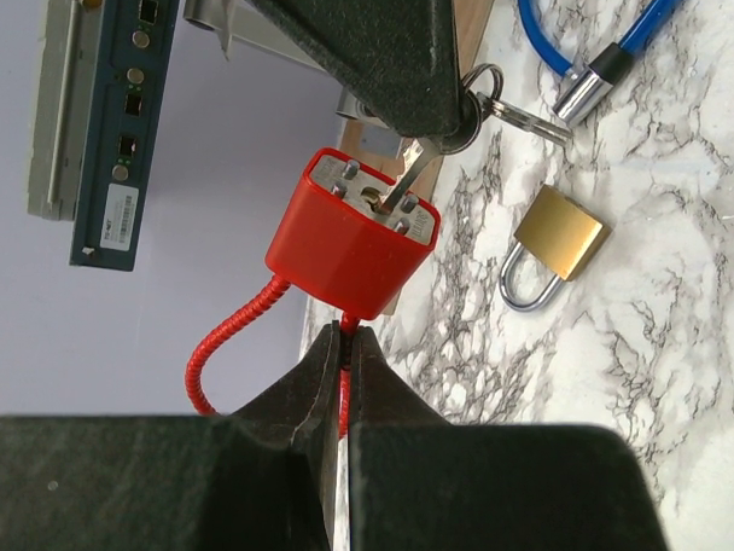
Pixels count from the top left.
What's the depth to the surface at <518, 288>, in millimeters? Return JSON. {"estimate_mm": 410}
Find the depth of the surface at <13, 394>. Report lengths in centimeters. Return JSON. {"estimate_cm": 57.3}
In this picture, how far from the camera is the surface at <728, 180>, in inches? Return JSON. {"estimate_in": 11.2}
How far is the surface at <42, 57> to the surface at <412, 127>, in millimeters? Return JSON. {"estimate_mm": 415}
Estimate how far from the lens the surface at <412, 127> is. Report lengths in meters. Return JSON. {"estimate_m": 0.094}
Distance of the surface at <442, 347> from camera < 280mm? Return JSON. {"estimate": false}
